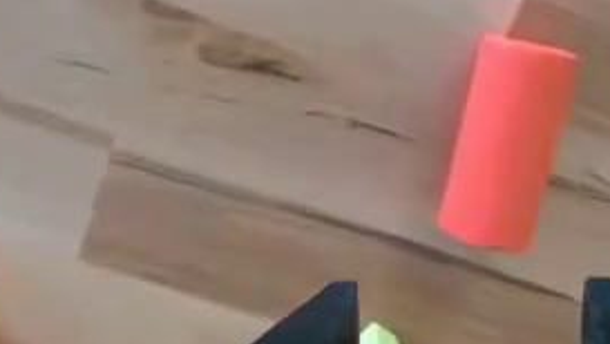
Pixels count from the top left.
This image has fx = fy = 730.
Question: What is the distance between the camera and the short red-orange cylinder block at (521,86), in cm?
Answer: ~20.6 cm

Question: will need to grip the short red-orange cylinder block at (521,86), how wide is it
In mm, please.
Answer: ~29 mm

